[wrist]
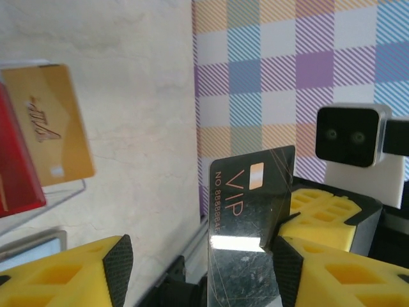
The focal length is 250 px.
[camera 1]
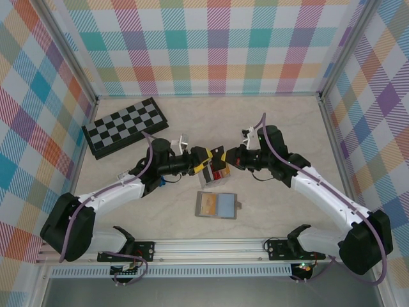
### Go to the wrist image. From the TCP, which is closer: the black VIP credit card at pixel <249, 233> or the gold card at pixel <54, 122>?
The black VIP credit card

